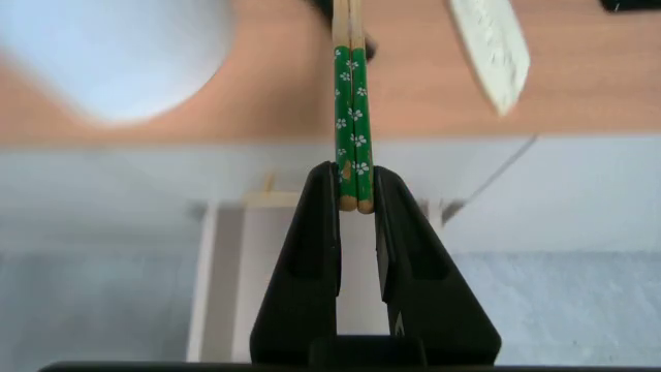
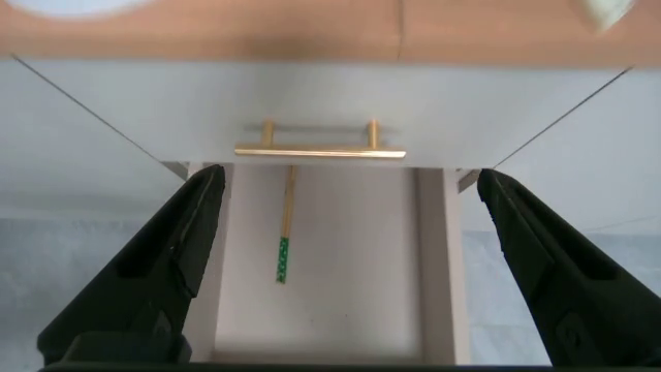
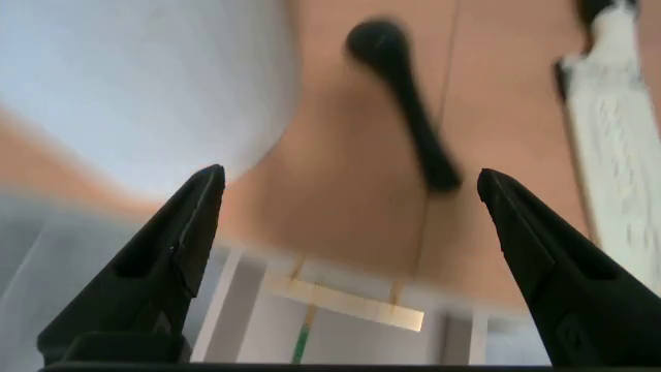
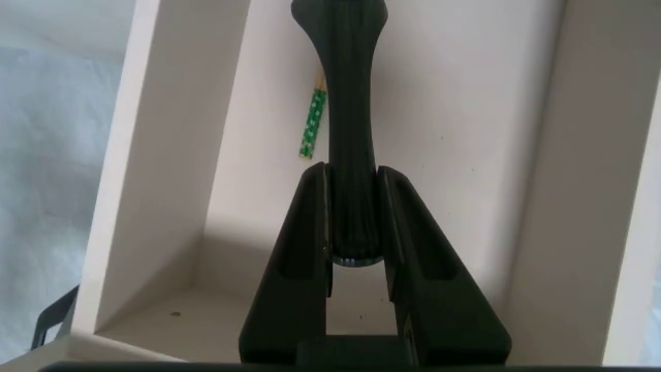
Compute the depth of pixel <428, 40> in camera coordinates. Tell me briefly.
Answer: Estimated at 36.2cm.
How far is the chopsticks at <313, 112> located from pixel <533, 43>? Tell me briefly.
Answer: Straight line: 24.1cm.
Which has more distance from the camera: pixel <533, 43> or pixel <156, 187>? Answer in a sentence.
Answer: Pixel <533, 43>, it's more distant.
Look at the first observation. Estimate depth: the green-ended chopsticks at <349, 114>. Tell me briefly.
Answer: Maybe 14.1cm.
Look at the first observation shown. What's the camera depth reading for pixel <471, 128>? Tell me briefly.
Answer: About 27.9cm from the camera.
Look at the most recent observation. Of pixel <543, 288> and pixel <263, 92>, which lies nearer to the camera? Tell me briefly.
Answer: Looks like pixel <543, 288>.
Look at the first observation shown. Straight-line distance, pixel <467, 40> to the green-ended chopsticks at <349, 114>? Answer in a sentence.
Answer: They're about 21.1cm apart.
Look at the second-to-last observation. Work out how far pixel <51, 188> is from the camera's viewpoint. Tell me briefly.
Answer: About 24.7cm from the camera.
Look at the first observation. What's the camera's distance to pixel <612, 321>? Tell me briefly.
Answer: 91.7cm or so.
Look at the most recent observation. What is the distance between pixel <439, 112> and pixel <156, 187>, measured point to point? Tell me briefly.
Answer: Estimated: 28.6cm.
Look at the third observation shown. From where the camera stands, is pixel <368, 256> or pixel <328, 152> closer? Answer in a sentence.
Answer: The nearer one is pixel <368, 256>.
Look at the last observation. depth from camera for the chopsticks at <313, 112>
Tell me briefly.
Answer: 36.7cm, roughly.
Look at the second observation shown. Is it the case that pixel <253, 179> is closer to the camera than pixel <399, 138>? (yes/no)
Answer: no
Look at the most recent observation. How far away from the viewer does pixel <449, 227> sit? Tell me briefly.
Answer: Somewhere near 35.3cm.
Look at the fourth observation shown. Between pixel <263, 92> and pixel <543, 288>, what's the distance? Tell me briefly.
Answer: Roughly 32.9cm in a straight line.
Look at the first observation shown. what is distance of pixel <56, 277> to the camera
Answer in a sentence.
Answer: Pixel <56, 277> sits about 103.5cm away.
